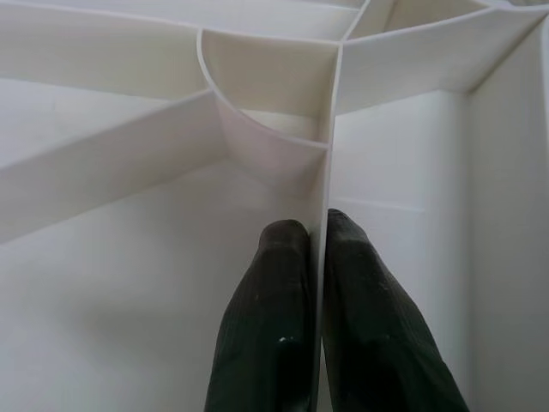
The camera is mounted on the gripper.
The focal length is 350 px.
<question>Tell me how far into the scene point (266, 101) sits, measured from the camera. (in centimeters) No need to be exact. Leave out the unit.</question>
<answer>12</answer>
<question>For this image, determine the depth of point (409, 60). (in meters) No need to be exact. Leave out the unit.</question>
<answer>0.11</answer>
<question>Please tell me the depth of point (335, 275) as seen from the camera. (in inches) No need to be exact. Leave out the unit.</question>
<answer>3</answer>
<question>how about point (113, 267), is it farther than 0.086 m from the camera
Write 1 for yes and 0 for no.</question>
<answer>1</answer>
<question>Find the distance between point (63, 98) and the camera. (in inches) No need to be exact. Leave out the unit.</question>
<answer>5</answer>
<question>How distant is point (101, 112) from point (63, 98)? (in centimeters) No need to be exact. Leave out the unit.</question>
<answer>2</answer>
